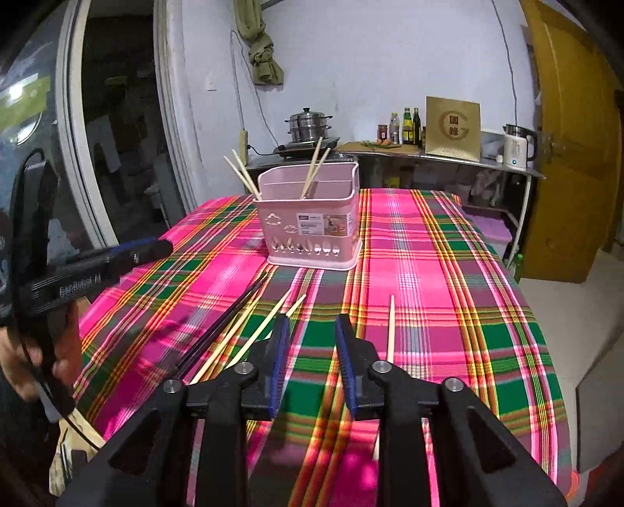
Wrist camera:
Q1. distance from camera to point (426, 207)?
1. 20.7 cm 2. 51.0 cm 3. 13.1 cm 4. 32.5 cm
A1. 2

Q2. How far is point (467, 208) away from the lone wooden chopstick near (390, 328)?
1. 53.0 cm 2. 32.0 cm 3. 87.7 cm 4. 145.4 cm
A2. 4

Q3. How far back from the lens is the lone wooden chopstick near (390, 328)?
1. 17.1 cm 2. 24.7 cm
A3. 2

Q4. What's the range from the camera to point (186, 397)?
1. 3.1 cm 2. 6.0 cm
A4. 2

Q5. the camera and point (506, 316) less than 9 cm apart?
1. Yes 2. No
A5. 2

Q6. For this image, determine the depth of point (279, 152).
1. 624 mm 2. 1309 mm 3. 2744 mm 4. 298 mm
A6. 2

